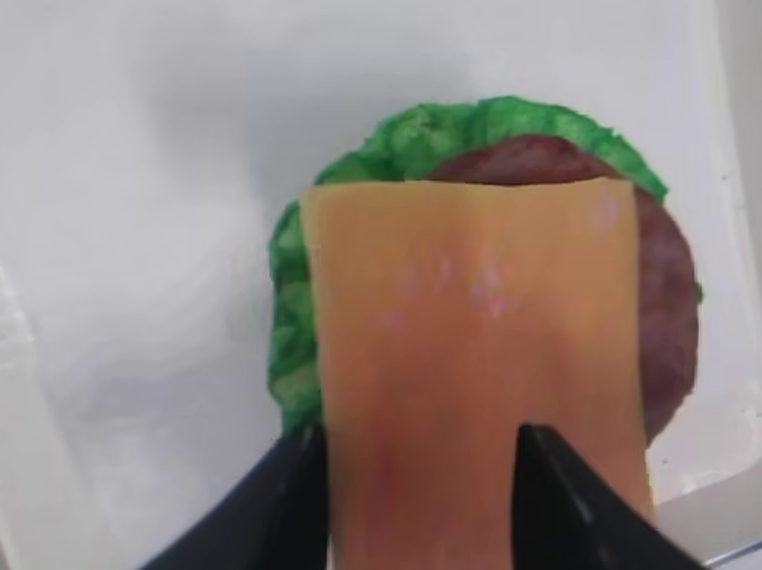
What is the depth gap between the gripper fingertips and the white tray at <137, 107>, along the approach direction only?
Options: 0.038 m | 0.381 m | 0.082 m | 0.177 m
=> 0.082 m
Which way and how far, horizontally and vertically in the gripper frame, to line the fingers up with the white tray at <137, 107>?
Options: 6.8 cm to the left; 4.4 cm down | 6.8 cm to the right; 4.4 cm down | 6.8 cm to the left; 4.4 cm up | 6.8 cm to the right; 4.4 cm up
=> 6.8 cm to the left; 4.4 cm up
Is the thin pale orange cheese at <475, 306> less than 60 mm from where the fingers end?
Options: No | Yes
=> Yes
